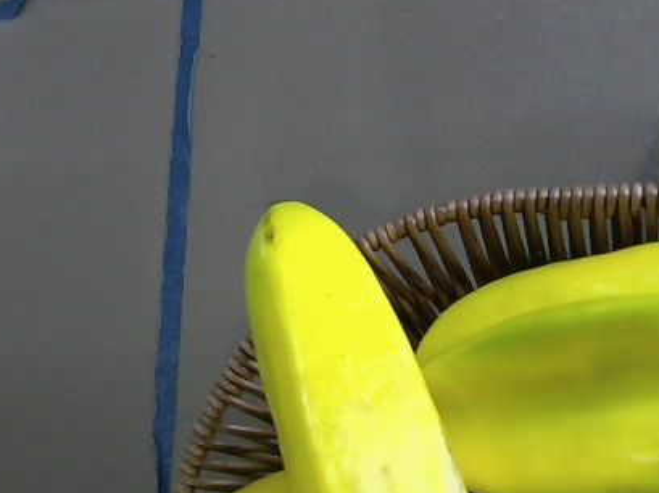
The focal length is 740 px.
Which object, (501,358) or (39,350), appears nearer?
(501,358)

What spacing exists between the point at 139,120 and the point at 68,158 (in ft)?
0.121

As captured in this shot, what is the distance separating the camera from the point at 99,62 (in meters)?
0.335

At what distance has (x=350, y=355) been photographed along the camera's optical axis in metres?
0.176

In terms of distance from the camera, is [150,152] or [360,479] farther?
[150,152]

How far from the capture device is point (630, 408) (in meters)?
0.170

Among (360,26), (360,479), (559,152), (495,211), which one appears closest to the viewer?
(360,479)

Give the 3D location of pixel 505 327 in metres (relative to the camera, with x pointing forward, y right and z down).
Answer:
(0.180, 0.043, 0.020)

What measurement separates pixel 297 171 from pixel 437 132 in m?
0.056

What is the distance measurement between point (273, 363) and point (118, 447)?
0.449ft

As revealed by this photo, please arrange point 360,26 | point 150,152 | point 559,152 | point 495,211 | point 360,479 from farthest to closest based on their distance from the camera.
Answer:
1. point 150,152
2. point 360,26
3. point 559,152
4. point 495,211
5. point 360,479

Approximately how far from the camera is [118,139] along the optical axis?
32.3 cm

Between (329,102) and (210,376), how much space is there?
116 mm

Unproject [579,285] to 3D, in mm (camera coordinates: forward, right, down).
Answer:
(190, 65, 10)

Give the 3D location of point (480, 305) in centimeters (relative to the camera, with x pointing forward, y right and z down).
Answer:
(20.3, 4.2, 1.6)

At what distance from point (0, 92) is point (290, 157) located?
0.493ft

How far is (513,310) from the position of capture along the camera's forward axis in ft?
0.634

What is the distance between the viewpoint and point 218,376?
285 millimetres

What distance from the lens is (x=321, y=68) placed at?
0.298 meters

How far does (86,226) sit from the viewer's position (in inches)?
12.59

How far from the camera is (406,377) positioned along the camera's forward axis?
17.4 cm

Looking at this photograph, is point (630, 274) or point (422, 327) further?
point (422, 327)

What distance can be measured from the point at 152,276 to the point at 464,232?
0.458 feet
